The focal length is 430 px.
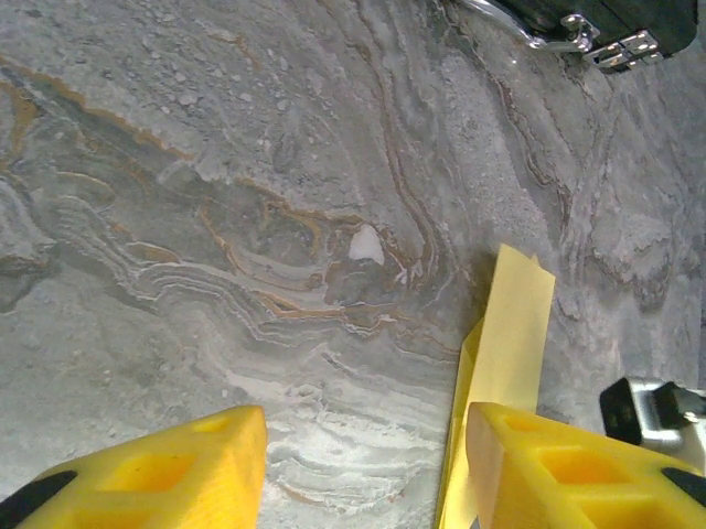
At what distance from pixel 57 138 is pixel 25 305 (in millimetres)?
50

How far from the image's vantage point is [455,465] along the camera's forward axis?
0.24 meters

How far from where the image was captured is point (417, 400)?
227 mm

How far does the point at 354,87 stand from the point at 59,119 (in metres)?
0.12

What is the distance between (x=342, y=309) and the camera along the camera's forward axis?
196mm

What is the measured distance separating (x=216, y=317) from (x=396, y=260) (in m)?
0.09

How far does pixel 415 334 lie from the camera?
22.5cm

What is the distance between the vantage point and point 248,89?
167mm

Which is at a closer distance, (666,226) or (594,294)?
(594,294)

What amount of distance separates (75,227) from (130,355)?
4.4 cm

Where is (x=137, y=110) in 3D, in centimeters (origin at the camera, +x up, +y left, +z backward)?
(5.1, 7.3, -14.2)

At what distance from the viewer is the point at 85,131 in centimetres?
13.3

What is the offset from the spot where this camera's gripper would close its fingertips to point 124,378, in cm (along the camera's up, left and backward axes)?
(-0.2, 7.8, -4.7)

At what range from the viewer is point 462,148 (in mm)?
249

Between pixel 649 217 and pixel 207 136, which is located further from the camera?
pixel 649 217

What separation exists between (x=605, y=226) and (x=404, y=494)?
0.946ft

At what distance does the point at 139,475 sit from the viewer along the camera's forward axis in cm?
7.0

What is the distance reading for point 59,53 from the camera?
0.421 ft

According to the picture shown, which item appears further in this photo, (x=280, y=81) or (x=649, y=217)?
(x=649, y=217)

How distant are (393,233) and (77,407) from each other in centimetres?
14.6

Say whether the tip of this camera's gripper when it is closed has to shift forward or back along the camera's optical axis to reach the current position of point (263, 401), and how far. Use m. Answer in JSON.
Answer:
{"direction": "forward", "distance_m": 0.079}

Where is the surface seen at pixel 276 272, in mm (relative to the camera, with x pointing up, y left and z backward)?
(-3, 33, -175)

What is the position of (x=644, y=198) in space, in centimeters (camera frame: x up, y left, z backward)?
(6.7, -29.0, -43.4)

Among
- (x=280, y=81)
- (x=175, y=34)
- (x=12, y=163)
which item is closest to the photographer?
(x=12, y=163)

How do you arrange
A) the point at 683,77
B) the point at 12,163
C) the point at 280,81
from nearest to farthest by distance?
the point at 12,163, the point at 280,81, the point at 683,77

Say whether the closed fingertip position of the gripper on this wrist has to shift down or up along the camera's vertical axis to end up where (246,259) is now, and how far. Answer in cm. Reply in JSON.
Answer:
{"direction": "up", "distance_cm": 3.7}

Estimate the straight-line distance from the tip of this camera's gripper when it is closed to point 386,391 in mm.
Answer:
124
